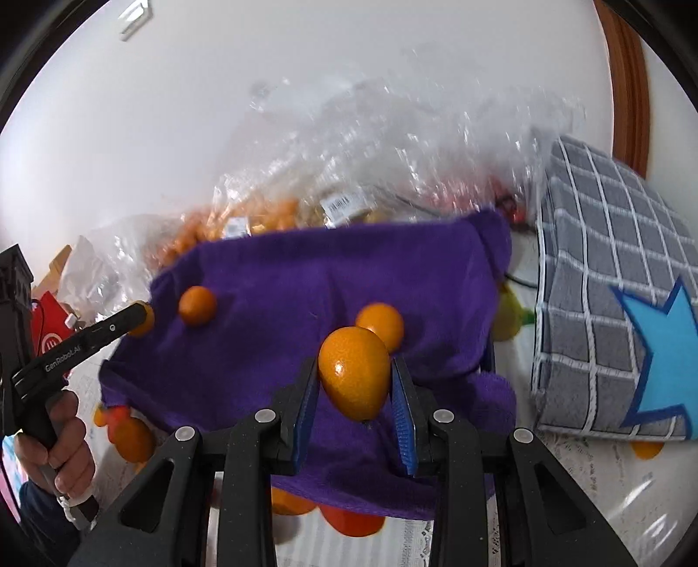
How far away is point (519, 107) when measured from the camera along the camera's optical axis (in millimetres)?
155

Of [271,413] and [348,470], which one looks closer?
[271,413]

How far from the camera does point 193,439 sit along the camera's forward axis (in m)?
0.061

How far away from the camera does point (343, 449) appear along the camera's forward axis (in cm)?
13.1

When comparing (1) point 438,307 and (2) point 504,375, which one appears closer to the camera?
(2) point 504,375

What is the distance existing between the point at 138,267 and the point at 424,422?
0.449 meters

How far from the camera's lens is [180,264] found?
0.922ft

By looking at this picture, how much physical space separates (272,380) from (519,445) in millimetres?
162

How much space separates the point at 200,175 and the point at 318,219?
29.6 cm

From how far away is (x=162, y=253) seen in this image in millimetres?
342

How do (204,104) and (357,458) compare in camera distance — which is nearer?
(357,458)

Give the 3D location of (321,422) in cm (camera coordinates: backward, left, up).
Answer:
(-14.8, 2.0, -7.6)

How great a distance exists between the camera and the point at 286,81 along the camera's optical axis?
288 millimetres

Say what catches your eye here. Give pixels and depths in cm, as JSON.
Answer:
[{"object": "oval orange fruit", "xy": [354, 371], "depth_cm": 10.2}]

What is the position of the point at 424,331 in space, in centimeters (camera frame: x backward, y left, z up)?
(-18.3, -4.9, -2.4)

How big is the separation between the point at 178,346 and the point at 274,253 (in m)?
0.142

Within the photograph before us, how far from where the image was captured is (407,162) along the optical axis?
0.268 m

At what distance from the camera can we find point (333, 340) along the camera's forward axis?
11.4 centimetres
